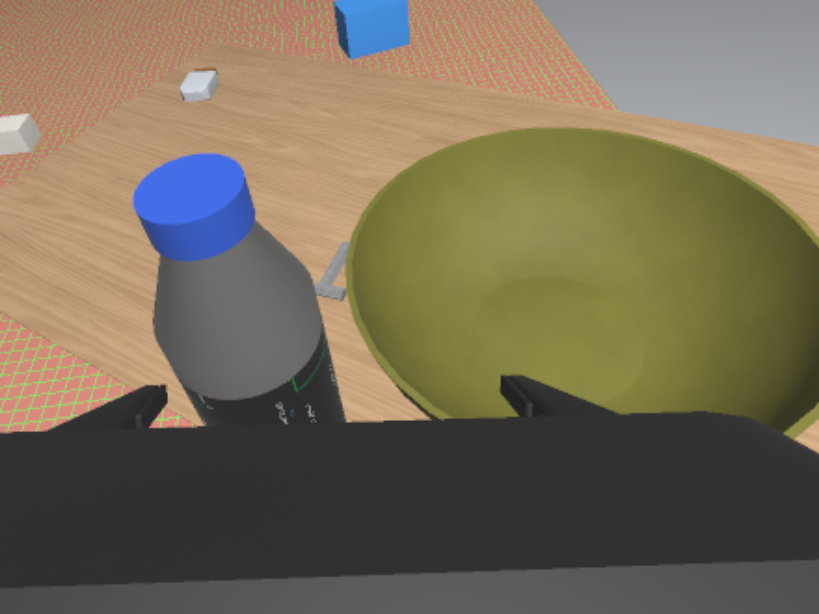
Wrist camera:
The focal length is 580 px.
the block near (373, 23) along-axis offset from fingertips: 15 inches
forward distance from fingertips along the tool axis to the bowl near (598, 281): 6 inches
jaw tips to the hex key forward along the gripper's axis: 7 inches
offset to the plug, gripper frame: 4 inches to the left; 6 inches up; 15 inches forward
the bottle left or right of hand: Left
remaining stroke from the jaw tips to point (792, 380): 2 inches
